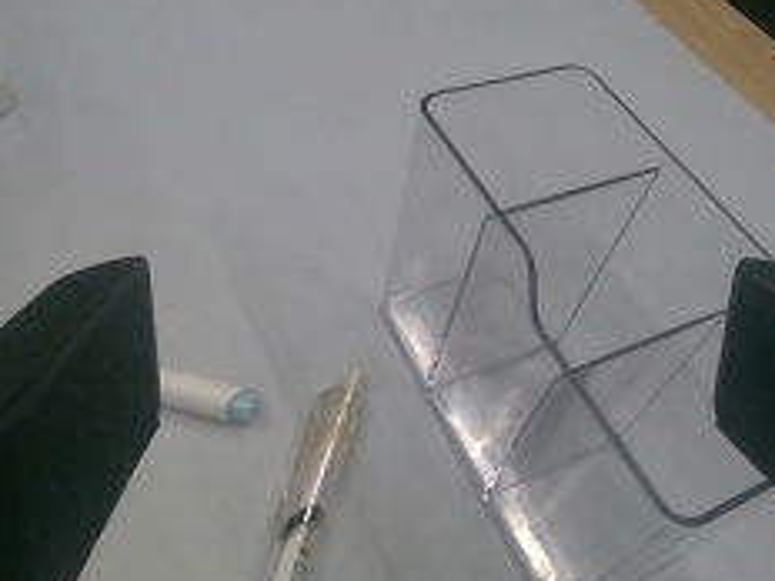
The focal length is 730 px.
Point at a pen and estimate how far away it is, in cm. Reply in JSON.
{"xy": [339, 399], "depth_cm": 25.1}
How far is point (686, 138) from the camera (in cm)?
37.5
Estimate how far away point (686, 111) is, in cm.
39.1
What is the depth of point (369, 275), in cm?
29.4
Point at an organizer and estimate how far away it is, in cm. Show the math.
Position in the image: (572, 245)
Opposite edges: (426, 399), (738, 224)
Apparent size = √((738 - 426)² + (399 - 224)²) = 358 px
Real size ≈ 11.5 cm
Distance = focal length × real size / apparent size = 730 × 11.5 / 358 = 23.4 cm
